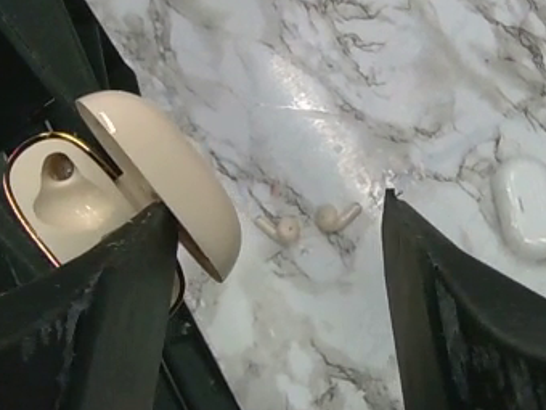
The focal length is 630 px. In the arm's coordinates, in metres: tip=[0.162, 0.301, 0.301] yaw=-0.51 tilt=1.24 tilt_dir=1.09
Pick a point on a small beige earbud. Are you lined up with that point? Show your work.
Small beige earbud: pixel (333, 221)
Going straight down, the gripper lands at: (338, 317)
Error right in the image ≈ -0.001 m
Error up in the image ≈ 0.063 m
Image right, in the arm's axes = (cos(yaw), sin(yaw)) = (cos(-0.51), sin(-0.51)) = (0.873, -0.488)
Image up, in the arm's axes = (-sin(yaw), cos(yaw)) = (0.488, 0.873)
Move = error right × image right + error up × image up = -0.001 × (0.873, -0.488) + 0.063 × (0.488, 0.873) = (0.030, 0.055) m
New position = tip + move = (0.162, 0.301) + (0.030, 0.055) = (0.192, 0.356) m
Length of the move = √(0.030² + 0.055²) = 0.063 m
Lined up (within 0.02 m)? 0.063 ≥ 0.02, so no
